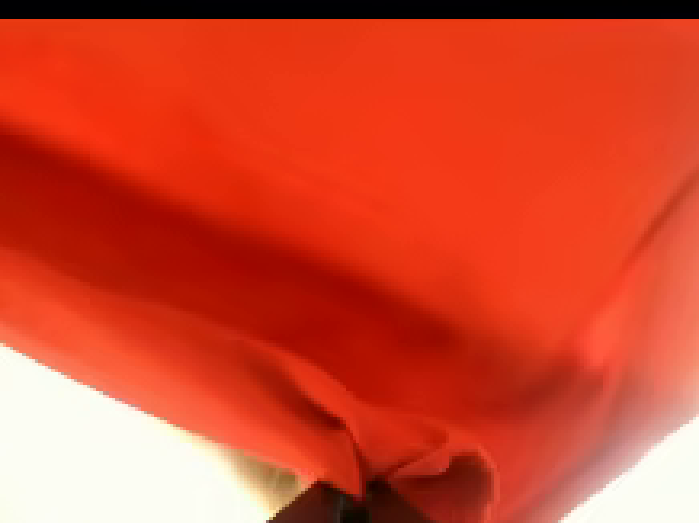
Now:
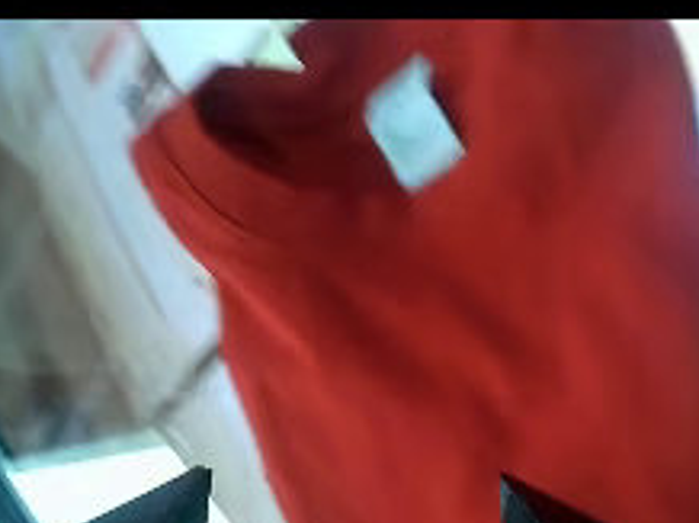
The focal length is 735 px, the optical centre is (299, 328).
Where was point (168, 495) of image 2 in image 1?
on the gripper
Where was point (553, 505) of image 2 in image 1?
on the gripper
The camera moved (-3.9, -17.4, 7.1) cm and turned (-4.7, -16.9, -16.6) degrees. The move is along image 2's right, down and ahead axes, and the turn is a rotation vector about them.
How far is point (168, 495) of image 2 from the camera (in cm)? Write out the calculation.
In image 1: it moves with the camera, so can't triangulate
Depth by eye ≈ 14.4 cm
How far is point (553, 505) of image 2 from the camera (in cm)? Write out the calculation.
In image 1: it moves with the camera, so can't triangulate
Depth by eye ≈ 14.2 cm
